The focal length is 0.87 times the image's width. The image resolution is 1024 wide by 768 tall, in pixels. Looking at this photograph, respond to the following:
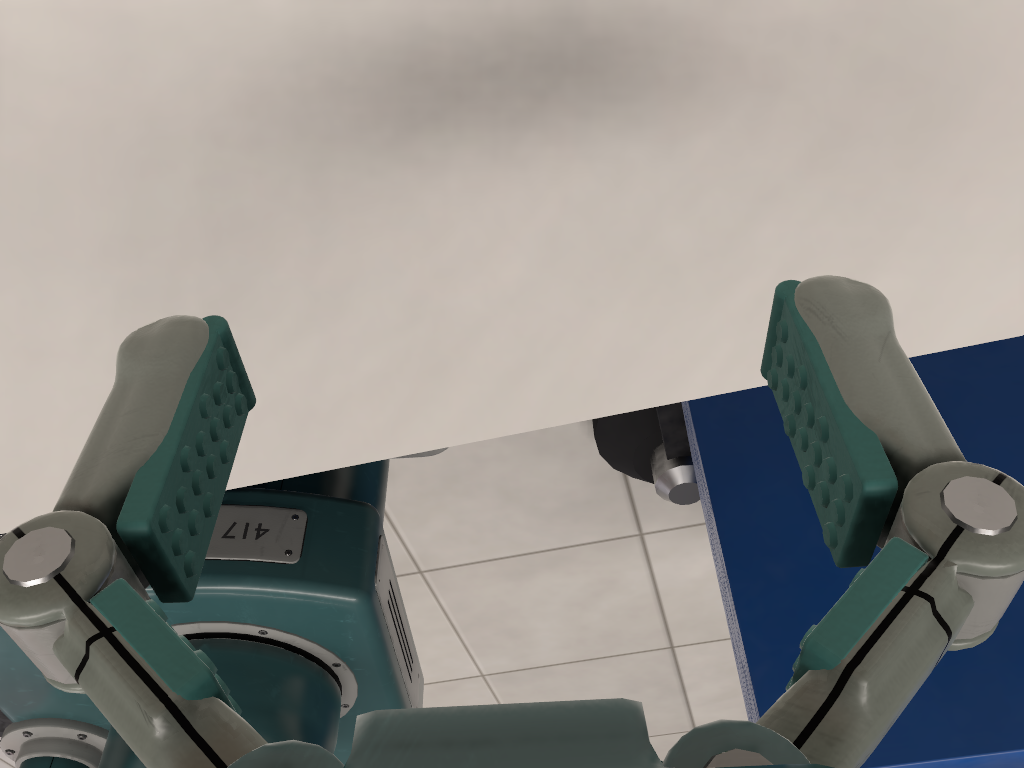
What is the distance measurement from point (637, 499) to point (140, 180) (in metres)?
1.683

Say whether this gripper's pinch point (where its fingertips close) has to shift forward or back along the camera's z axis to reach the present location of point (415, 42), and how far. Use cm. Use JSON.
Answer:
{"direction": "forward", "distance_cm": 7.0}

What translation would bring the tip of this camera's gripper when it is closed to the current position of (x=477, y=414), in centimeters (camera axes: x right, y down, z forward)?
(-0.9, 1.5, 15.1)

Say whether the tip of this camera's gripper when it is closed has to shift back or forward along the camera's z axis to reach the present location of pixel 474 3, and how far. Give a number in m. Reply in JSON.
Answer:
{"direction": "forward", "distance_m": 0.065}

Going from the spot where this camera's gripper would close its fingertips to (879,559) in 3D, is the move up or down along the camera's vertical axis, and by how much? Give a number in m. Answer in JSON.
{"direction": "down", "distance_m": 0.023}

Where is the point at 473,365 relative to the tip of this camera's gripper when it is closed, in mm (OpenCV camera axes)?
(-10, 1, 136)

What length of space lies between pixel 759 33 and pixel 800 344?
11.1 cm

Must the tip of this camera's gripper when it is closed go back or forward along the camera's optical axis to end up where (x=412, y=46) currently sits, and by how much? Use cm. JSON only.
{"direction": "forward", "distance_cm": 7.1}

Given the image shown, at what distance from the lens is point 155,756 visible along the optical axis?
0.077 metres

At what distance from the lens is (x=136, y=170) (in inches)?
8.27

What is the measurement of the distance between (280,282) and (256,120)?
46mm

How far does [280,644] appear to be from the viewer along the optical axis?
0.584 meters

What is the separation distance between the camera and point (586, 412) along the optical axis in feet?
0.890

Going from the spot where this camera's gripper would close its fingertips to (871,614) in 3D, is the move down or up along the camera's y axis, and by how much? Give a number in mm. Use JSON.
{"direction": "down", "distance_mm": 27}

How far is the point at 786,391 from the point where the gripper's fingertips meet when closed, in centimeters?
3.7

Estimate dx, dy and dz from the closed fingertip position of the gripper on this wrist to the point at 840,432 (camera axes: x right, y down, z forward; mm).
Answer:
(36, 11, -25)

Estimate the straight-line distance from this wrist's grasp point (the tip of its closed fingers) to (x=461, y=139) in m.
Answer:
0.100

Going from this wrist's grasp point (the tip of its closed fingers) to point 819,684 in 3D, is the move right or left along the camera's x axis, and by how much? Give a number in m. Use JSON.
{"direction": "right", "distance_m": 0.028}

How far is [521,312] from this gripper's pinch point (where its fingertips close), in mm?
124

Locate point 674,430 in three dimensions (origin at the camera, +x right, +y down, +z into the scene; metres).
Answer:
(0.259, 0.074, 1.421)
